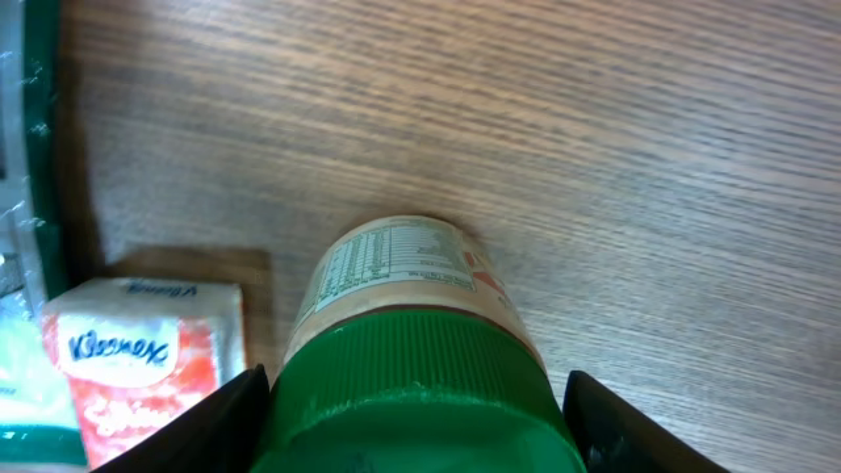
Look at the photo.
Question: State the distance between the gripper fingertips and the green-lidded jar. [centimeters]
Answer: 3.2

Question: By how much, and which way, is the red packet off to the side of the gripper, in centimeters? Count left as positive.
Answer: +8.3

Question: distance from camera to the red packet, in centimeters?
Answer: 12.9

